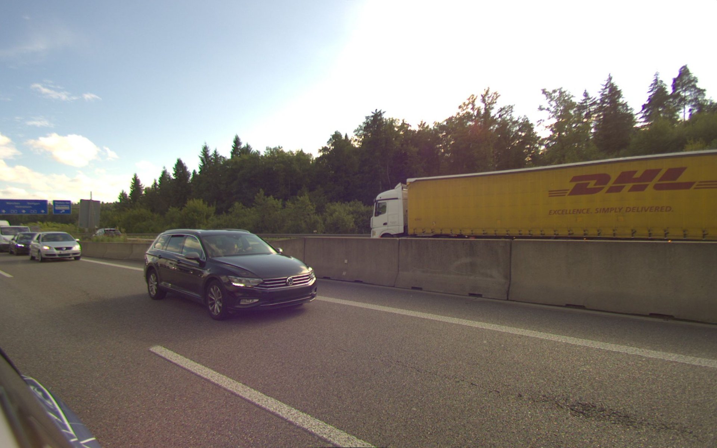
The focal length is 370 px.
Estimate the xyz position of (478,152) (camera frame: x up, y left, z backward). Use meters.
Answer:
(13.18, -24.40, -72.31)

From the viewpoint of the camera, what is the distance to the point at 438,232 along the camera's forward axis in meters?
20.0

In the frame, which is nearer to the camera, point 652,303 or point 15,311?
point 652,303

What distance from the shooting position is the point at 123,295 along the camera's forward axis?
8.73 metres

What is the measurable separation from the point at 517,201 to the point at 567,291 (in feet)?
38.1

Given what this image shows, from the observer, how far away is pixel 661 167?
46.1ft

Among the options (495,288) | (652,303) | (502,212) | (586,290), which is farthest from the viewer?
(502,212)

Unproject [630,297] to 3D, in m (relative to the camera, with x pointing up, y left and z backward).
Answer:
(-1.20, -4.55, -6.11)

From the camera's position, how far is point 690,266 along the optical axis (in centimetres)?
568

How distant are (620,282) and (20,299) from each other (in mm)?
12138

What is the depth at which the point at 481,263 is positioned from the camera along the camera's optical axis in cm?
780

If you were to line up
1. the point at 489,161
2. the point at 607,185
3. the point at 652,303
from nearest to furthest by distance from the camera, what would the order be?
the point at 652,303 < the point at 607,185 < the point at 489,161

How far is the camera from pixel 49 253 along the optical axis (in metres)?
18.1

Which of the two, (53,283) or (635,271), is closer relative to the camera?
(635,271)

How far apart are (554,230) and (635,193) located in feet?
10.5

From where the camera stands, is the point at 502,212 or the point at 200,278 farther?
the point at 502,212

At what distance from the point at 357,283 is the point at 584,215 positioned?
11.5m

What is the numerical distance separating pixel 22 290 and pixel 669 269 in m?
14.0

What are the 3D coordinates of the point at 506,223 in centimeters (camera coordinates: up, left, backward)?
(-3, -732, -1775)

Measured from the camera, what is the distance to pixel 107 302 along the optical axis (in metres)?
7.89

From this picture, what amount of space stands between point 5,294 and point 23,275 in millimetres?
5085

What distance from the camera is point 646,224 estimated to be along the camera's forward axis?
47.2 feet

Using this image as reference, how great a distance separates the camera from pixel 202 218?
61.7 m
